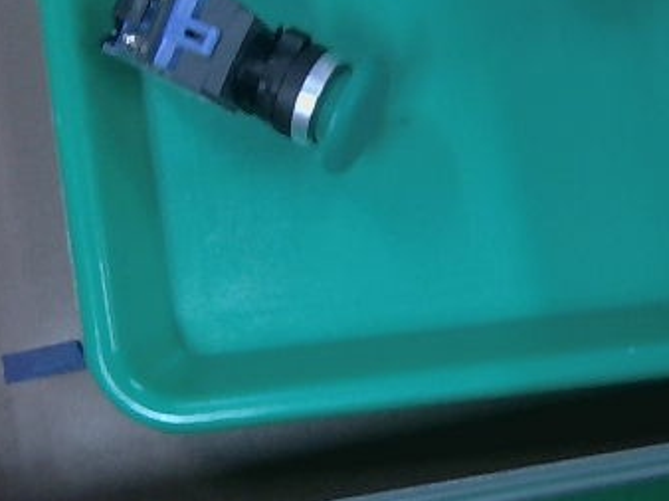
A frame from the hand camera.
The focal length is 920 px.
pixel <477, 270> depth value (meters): 0.30
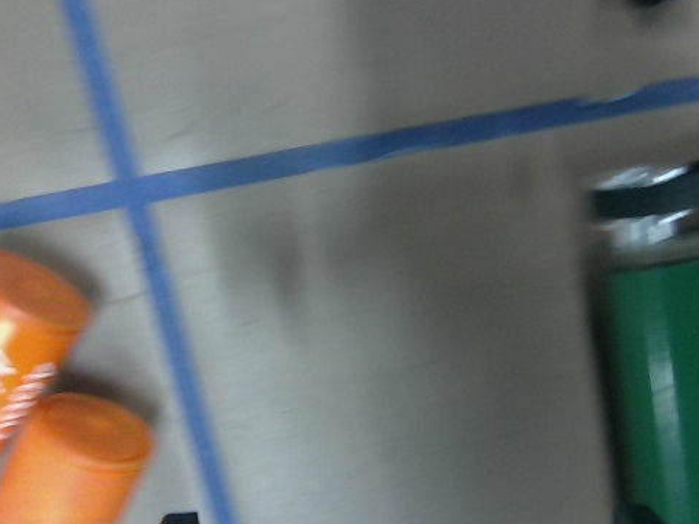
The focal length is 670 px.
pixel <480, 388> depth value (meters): 0.28
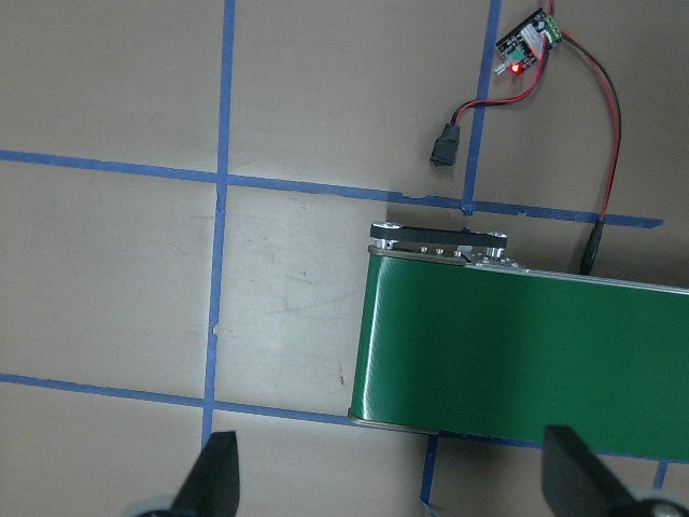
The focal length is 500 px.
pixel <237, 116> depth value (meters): 0.48
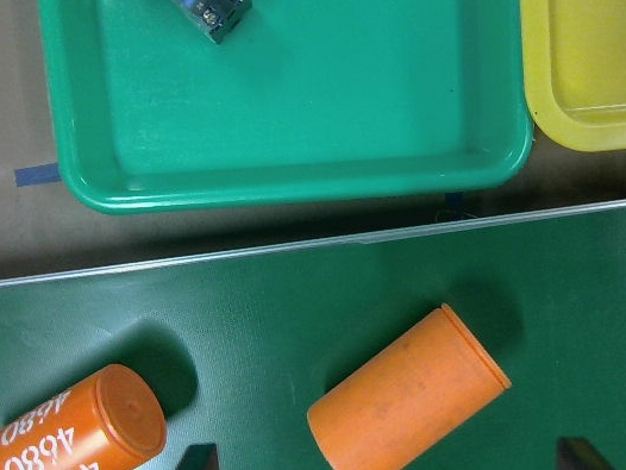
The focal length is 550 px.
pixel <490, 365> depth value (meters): 0.23
